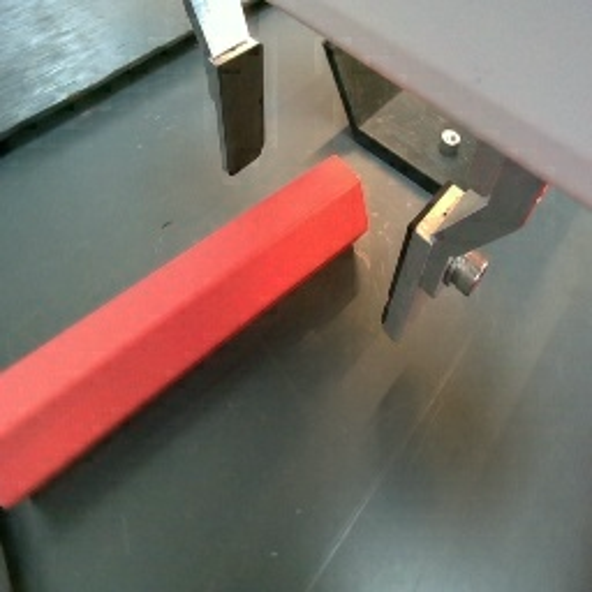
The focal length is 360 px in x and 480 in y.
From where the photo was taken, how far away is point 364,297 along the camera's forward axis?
0.160 metres

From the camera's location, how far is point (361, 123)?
20.9cm

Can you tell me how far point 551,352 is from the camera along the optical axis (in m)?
0.144

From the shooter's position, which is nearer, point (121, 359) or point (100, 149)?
point (121, 359)

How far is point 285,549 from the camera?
4.50 inches

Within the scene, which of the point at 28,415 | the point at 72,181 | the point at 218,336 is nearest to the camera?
the point at 28,415

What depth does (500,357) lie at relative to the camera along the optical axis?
14.4 centimetres

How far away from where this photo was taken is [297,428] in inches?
5.23

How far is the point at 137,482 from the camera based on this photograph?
12.5cm

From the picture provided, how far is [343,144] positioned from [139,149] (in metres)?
0.122

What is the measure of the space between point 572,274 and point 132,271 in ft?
0.666

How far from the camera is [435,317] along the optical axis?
0.504 ft

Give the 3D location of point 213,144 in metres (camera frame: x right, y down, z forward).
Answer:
(-0.045, -0.070, 0.218)

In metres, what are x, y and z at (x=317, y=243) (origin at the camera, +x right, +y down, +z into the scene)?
(0.012, -0.017, 0.147)

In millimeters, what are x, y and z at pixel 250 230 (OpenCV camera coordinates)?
(-15, -20, 140)

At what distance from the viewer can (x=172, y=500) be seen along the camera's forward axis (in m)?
0.122

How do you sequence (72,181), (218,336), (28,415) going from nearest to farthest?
(28,415) → (218,336) → (72,181)

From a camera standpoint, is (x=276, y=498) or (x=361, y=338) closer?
(x=276, y=498)

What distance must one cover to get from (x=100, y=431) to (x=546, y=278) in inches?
7.40

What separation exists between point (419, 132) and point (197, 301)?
14.9cm

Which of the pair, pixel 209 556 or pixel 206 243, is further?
pixel 206 243

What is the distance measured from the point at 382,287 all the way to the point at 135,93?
0.656ft

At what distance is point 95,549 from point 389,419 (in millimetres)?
105
